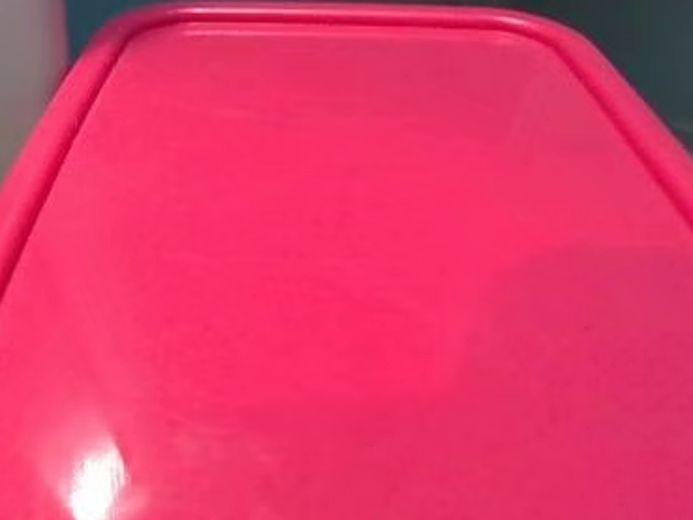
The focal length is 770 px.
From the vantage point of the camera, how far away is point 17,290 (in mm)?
60

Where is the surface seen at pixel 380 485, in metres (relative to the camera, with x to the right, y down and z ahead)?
(0.002, 0.015, 0.052)

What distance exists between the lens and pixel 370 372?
60mm

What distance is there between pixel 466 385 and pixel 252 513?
21mm

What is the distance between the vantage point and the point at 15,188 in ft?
0.23

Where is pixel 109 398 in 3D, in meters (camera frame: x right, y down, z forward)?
(-0.017, 0.010, 0.054)

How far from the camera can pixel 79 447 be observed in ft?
0.16

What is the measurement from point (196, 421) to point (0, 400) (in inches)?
0.56

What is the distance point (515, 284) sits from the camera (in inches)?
2.73

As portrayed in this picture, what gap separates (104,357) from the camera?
0.06m

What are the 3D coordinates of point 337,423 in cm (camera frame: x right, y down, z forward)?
(-0.1, 1.2, 5.6)

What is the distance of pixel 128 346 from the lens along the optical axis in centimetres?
5.8

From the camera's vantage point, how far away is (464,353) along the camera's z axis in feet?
0.21

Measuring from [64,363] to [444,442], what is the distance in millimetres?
29

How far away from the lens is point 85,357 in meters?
0.06
